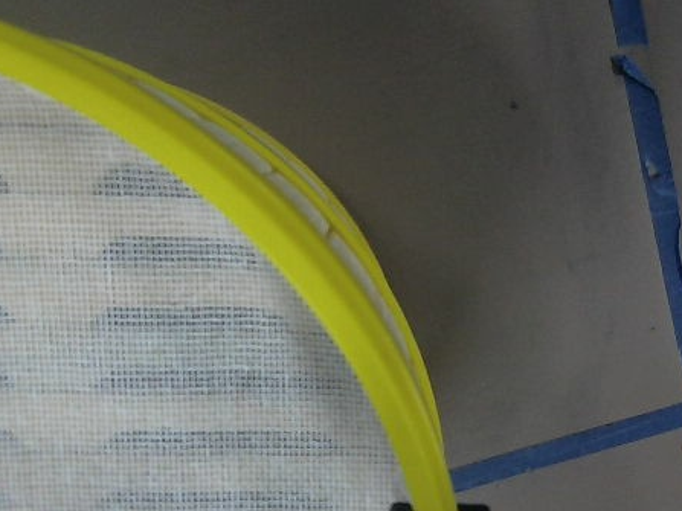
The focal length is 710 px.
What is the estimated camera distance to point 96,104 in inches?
4.28

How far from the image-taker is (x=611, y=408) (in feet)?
0.837

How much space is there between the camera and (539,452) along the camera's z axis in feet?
0.848

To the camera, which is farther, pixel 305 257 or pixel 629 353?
pixel 629 353

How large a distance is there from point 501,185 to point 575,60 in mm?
47

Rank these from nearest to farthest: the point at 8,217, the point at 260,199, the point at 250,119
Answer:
the point at 260,199 < the point at 8,217 < the point at 250,119

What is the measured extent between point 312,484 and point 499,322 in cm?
11.5

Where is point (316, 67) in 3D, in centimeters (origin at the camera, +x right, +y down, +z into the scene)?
(-0.8, -6.1, 23.4)

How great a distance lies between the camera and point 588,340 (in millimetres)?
251

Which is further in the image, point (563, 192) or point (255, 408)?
point (563, 192)

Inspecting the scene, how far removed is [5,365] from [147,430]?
3.3 cm

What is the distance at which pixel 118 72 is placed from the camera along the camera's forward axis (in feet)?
0.402

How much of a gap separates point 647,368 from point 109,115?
214 mm

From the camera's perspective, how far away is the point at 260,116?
0.777ft

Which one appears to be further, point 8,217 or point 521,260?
point 521,260

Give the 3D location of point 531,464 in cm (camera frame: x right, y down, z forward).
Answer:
(7.2, 7.9, 25.9)

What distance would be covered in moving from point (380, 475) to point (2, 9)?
18.6 cm

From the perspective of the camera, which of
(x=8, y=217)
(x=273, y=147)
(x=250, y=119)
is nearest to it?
(x=8, y=217)

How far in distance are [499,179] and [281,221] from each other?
0.477 feet

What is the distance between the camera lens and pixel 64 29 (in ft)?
0.764

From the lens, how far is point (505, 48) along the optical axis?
0.232m

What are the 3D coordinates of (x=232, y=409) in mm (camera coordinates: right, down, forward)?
(-24, 34, 157)

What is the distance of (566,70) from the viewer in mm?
233
